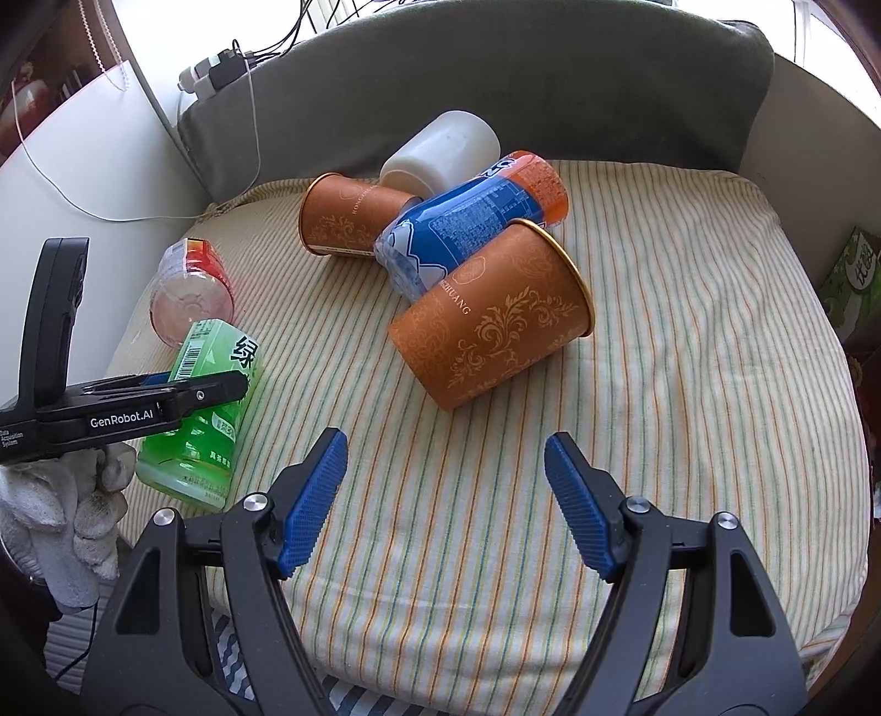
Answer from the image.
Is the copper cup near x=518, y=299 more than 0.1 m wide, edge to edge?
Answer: no
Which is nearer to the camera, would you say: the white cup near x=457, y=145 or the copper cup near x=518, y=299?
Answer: the copper cup
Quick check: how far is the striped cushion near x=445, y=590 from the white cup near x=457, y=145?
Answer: about 29.4 cm
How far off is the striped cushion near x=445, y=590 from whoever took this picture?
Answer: about 13.0 cm
